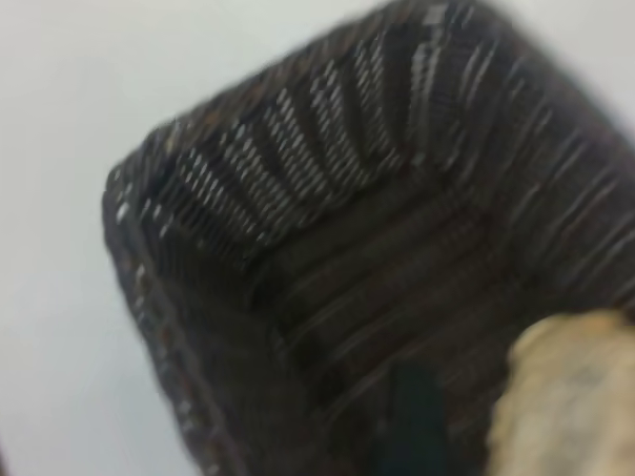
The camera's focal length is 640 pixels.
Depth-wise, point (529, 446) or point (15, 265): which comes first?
point (529, 446)
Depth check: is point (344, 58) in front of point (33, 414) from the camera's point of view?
yes
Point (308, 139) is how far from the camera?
0.314 metres
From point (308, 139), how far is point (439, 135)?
0.075 metres
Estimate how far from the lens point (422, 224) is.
0.355 metres
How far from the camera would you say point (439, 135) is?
0.343 metres
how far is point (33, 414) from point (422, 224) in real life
0.234 metres
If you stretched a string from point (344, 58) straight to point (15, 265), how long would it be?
0.235 metres
